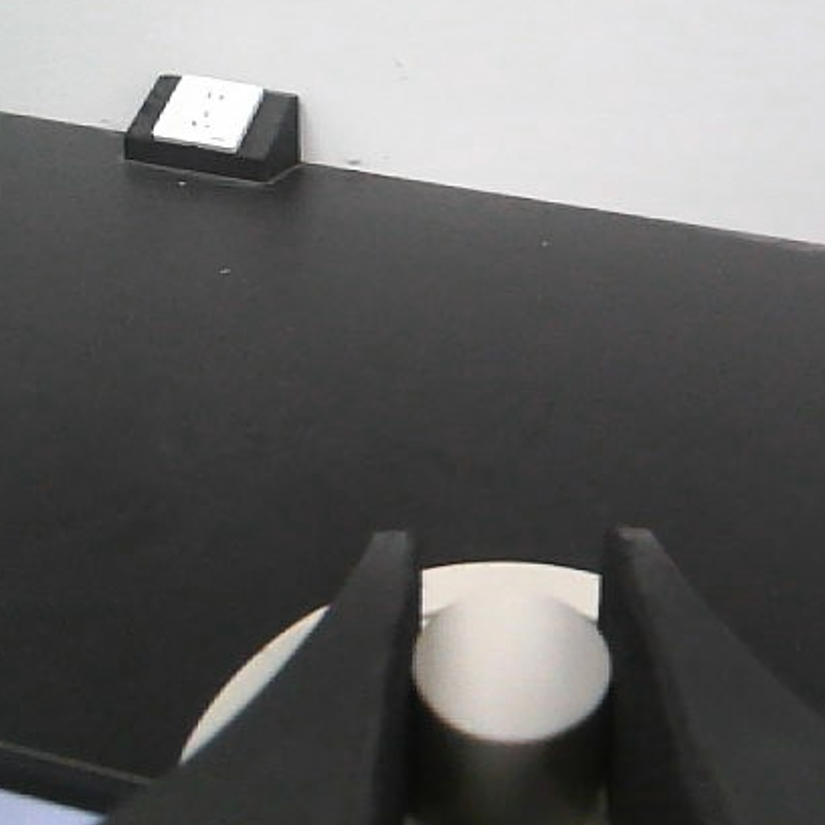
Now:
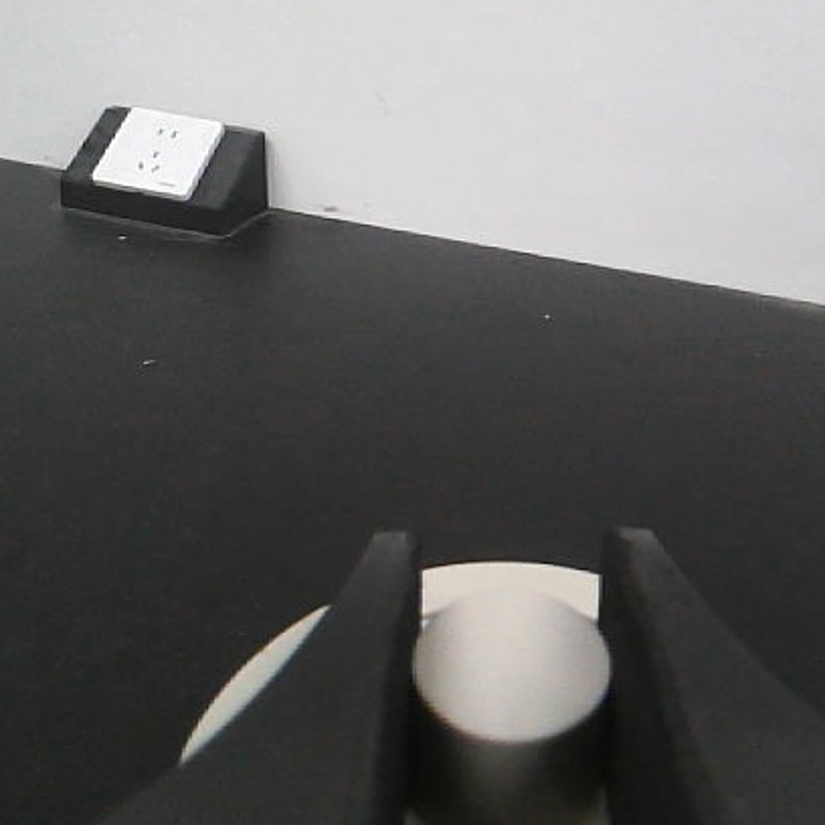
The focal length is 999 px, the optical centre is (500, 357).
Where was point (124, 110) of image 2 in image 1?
[176, 77]
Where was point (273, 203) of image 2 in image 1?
[305, 157]
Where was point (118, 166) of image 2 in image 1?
[174, 125]
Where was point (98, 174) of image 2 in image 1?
[157, 131]
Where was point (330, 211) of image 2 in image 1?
[354, 164]
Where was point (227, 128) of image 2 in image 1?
[266, 92]
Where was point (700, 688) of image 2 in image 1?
on the gripper
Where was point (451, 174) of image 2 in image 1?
[459, 130]
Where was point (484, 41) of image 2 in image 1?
[487, 14]
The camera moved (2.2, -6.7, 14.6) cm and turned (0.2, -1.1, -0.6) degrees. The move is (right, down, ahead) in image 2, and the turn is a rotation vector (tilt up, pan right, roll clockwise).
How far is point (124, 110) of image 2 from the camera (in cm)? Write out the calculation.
In image 1: (176, 77)
Lens distortion: small
Corrected for the turn = (176, 77) rotated by (-0.2, 1.1, 0.6) degrees = (200, 79)
Shift in x = 200 - 124 = 76 px
Pixels from centre = 200 - 500 = -300 px
Depth = (focal length * move right - pixels from centre * move ahead) / shift = (999 * 2.2 - (-300) * 14.6) / 76 = (2197.8 - (-4380)) / 76 = 6577.8 / 76 = 86.5 cm
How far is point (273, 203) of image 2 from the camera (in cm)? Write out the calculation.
In image 1: (305, 157)
Lens distortion: small
Corrected for the turn = (305, 157) rotated by (-0.2, 1.1, 0.6) degrees = (327, 159)
Shift in x = 327 - 273 = 54 px
Pixels from centre = 327 - 500 = -173 px
Depth = (focal length * move right - pixels from centre * move ahead) / shift = (999 * 2.2 - (-173) * 14.6) / 54 = (2197.8 - (-2525.8)) / 54 = 4723.6 / 54 = 87.5 cm
